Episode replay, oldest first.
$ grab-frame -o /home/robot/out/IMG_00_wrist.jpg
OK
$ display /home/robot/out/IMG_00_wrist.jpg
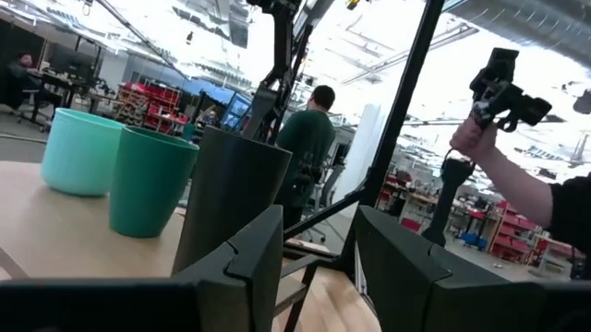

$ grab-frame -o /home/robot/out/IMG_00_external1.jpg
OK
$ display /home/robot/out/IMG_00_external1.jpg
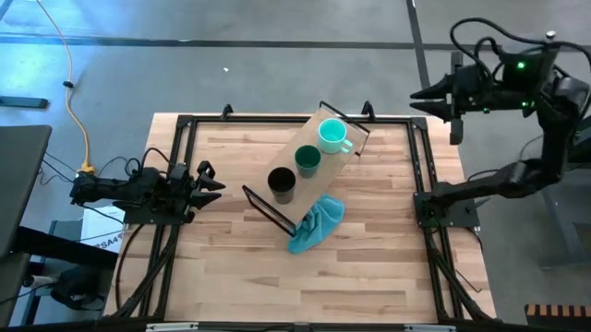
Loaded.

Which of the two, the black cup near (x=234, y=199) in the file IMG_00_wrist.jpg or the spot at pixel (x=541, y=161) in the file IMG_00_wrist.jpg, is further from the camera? The spot at pixel (x=541, y=161) in the file IMG_00_wrist.jpg
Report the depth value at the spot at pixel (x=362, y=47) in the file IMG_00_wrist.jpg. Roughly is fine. 4.5m
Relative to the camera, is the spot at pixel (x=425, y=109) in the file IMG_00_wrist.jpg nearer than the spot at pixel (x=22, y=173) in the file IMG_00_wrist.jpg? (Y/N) N
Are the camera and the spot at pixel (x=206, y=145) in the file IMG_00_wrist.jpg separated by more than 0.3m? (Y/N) N
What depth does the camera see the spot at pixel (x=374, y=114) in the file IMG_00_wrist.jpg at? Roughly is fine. 4.8m
